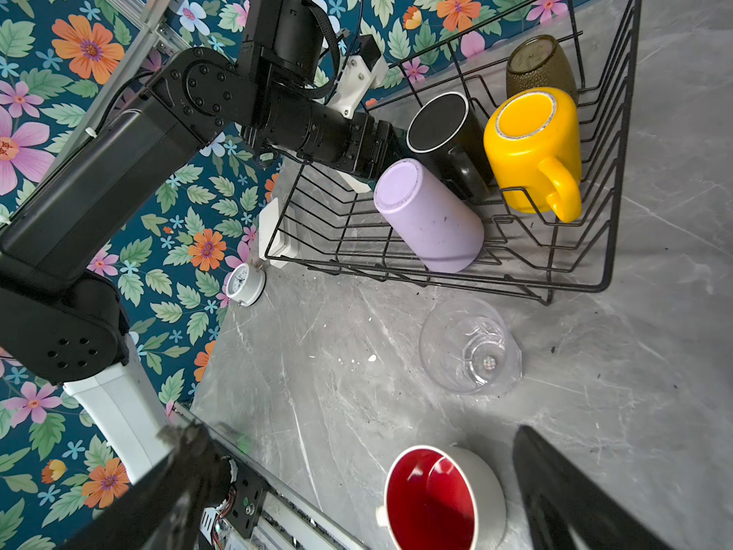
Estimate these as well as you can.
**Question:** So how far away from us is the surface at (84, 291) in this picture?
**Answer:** The surface at (84, 291) sits about 29.7 cm away.

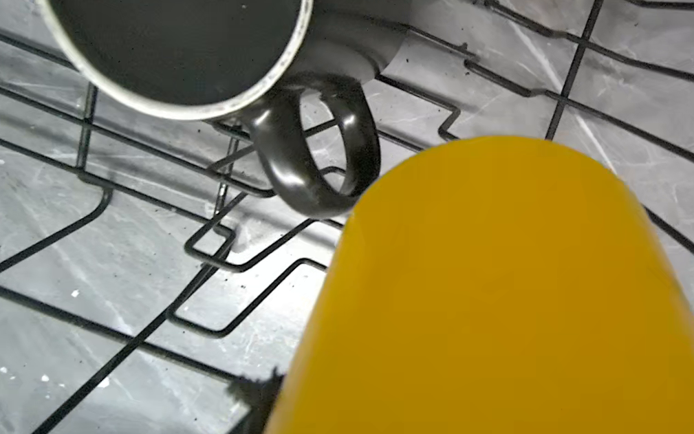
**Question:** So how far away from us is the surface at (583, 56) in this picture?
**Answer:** The surface at (583, 56) sits about 20.4 cm away.

